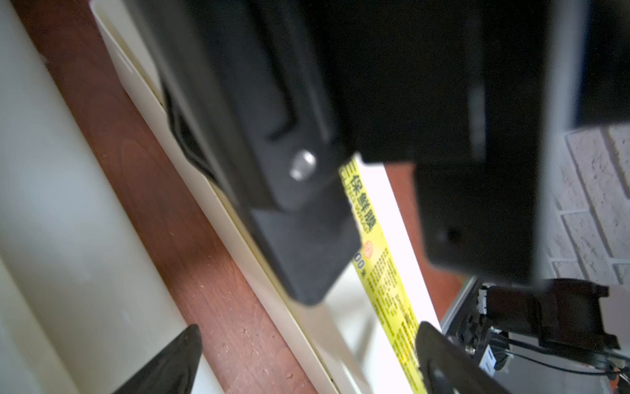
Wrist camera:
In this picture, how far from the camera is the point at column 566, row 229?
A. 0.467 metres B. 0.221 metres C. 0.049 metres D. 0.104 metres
A
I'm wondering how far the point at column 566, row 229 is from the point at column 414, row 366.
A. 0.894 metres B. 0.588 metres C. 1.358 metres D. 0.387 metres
B
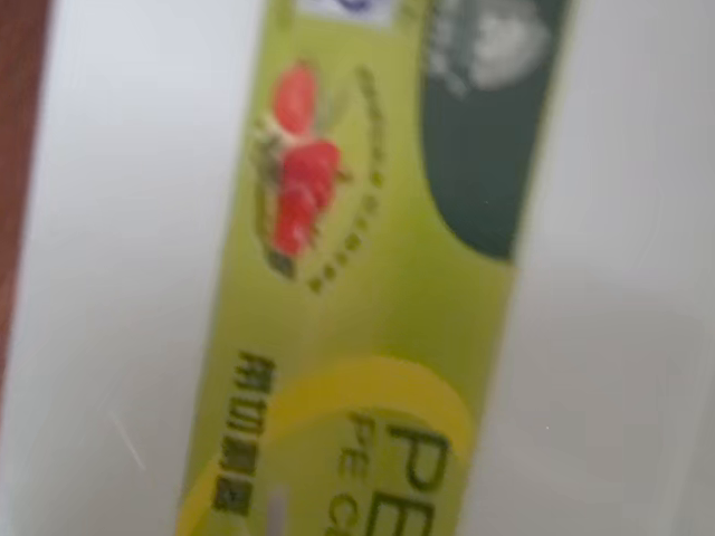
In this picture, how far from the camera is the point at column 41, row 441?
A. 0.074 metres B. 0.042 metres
A
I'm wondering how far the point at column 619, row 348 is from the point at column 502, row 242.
0.017 metres
